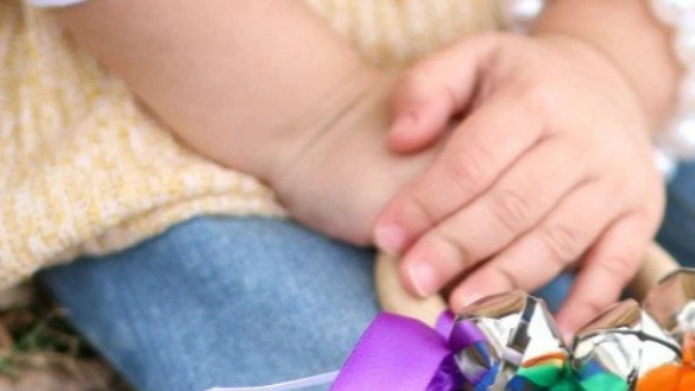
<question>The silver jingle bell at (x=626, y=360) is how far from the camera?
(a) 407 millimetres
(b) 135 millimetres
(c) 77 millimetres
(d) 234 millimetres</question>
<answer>(a) 407 millimetres</answer>
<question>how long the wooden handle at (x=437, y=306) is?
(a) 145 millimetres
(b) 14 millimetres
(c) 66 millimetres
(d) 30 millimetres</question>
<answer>(c) 66 millimetres</answer>
